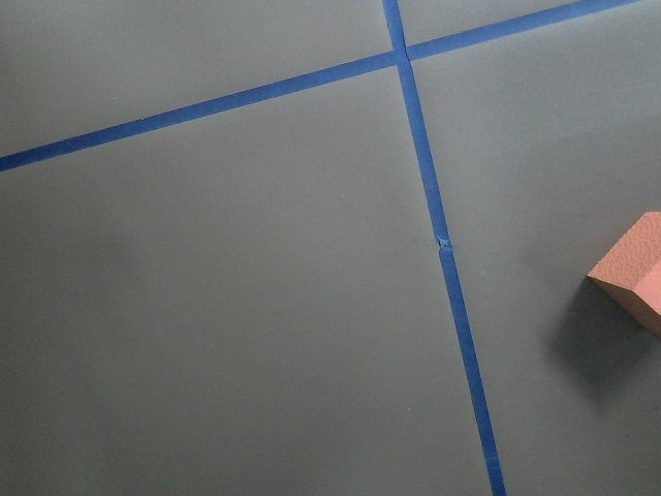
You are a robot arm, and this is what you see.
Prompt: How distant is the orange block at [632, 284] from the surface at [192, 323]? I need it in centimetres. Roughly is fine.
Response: The orange block at [632, 284] lies at a distance from the surface at [192, 323] of about 29 centimetres.

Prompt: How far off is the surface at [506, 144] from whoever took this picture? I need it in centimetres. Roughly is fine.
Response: In this image, the depth of the surface at [506, 144] is roughly 33 centimetres.

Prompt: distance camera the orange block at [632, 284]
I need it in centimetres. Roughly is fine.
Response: The range from the camera to the orange block at [632, 284] is 29 centimetres.

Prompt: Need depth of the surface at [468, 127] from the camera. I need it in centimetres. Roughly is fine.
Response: In camera coordinates, the surface at [468, 127] has a depth of 33 centimetres.

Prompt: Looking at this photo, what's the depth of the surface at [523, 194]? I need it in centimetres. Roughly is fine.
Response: From the lens, the surface at [523, 194] is about 34 centimetres away.

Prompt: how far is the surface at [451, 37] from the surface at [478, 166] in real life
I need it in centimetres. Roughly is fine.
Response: The distance separating the surface at [478, 166] and the surface at [451, 37] is roughly 9 centimetres.

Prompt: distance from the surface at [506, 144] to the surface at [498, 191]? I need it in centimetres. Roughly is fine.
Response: The 3D distance between the surface at [506, 144] and the surface at [498, 191] comes to 3 centimetres.

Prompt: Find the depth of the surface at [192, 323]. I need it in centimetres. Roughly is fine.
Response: From the look of it, the surface at [192, 323] is 36 centimetres from the camera.

